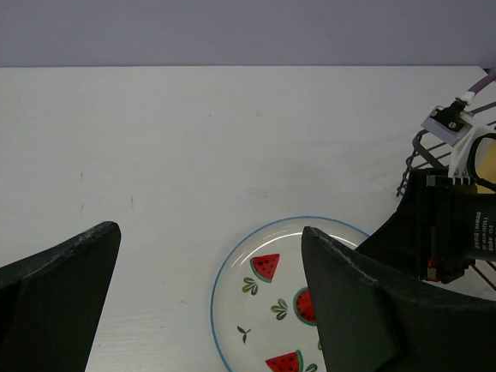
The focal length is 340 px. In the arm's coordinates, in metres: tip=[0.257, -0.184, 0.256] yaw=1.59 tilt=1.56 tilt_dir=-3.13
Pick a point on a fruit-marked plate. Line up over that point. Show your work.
Fruit-marked plate: at (262, 312)
Where the gripper would land: (189, 360)
Offset right in the picture ≈ 0.076 m
Offset up in the picture ≈ 0.049 m
Picture right, in the arm's axes = (cos(yaw), sin(yaw)) = (cos(1.59), sin(1.59)) = (-0.019, 1.000)
Picture up, in the arm's axes = (-sin(yaw), cos(yaw)) = (-1.000, -0.019)
Move = offset right * picture right + offset up * picture up = 0.076 * (-0.019, 1.000) + 0.049 * (-1.000, -0.019) = (-0.050, 0.075) m
Goal = tip + move = (0.257, -0.184) + (-0.050, 0.075) = (0.207, -0.109) m
Distance to move = sqrt((-0.050)^2 + 0.075^2) = 0.090 m
Lined up before moving (within 0.02 m)? 0.090 >= 0.02, so no
